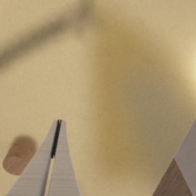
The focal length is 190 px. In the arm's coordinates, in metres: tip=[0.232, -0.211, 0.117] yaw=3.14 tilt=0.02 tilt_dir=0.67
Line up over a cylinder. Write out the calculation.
Cylinder: at (17, 159)
Where the gripper would land: (73, 60)
Gap right in the image ≈ -0.081 m
Gap up in the image ≈ -0.146 m
Image right, in the arm's axes = (cos(yaw), sin(yaw)) = (cos(3.14), sin(3.14)) = (-1.000, 0.002)
Image up, in the arm's axes = (-sin(yaw), cos(yaw)) = (-0.002, -1.000)
Move = gap right × image right + gap up × image up = -0.081 × (-1.000, 0.002) + (-0.146) × (-0.002, -1.000) = (0.081, 0.146) m
Goal = tip + move = (0.232, -0.211) + (0.081, 0.146) = (0.313, -0.065) m
Length of the move = √(0.081² + 0.146²) = 0.167 m
Lined up before the move (within 0.02 m)? 0.167 ≥ 0.02, so no
